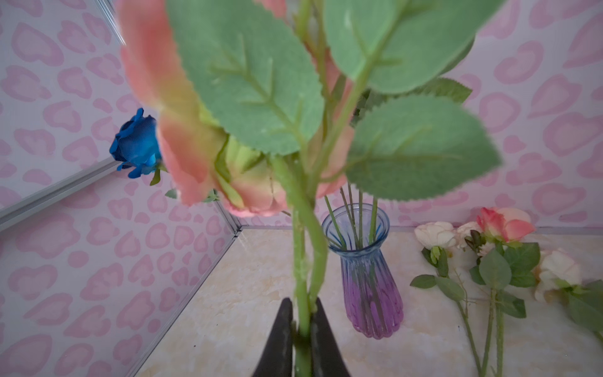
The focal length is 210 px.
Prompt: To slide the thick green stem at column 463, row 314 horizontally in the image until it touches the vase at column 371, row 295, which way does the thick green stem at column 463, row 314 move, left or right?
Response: Left.

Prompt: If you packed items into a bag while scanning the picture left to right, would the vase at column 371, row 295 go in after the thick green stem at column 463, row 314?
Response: No.

